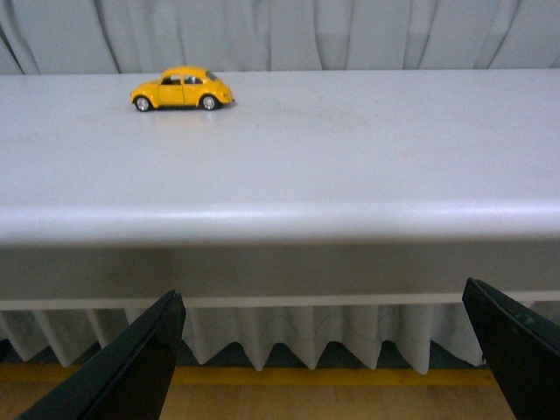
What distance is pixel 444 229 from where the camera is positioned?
22.3 cm

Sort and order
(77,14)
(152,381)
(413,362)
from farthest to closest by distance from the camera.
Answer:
1. (413,362)
2. (77,14)
3. (152,381)

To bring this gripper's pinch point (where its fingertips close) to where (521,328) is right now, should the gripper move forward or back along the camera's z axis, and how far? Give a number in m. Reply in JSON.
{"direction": "back", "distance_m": 0.024}

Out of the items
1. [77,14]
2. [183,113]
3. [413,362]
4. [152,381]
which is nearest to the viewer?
[152,381]

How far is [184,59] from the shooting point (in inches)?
23.32

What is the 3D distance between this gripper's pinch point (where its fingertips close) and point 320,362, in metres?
0.910

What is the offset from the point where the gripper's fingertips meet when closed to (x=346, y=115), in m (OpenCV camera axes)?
(0.070, -0.140, 0.311)

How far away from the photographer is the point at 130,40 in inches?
22.83

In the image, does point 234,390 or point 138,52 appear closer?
point 138,52

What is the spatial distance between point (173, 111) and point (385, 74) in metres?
0.357

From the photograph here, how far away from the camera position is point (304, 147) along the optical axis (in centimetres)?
33.1

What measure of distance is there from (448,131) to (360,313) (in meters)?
0.586

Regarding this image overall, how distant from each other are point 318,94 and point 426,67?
247 mm

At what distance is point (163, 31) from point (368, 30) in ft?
1.102

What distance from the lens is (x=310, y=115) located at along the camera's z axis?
0.408m

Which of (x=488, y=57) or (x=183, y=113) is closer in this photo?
(x=183, y=113)

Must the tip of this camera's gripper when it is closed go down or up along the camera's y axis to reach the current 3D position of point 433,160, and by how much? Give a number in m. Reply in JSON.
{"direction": "up", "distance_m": 0.069}

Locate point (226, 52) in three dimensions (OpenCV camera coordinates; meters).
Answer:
(-0.091, -0.272, 0.582)

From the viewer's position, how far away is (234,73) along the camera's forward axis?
0.597m

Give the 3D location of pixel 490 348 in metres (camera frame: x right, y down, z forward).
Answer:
(0.053, 0.034, 0.087)

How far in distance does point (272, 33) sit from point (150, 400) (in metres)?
0.591

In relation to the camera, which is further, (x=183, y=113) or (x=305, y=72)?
(x=305, y=72)

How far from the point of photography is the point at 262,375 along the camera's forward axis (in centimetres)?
90.8

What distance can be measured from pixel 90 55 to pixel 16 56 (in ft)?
0.415

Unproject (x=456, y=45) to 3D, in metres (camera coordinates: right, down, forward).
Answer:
(0.293, -0.282, 0.575)

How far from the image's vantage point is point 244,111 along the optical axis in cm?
42.0

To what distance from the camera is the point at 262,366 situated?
90.9 cm
